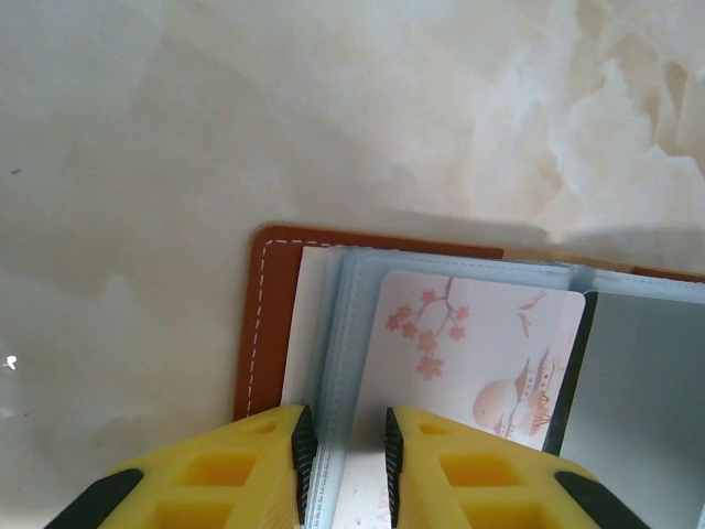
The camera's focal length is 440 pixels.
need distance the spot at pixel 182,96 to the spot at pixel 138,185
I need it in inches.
0.7in
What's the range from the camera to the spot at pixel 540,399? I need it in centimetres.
10.6cm
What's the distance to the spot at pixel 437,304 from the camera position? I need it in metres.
0.090m
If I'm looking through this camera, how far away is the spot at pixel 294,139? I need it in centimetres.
8.1cm
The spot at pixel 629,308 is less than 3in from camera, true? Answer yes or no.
no
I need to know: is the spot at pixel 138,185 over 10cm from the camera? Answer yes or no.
no
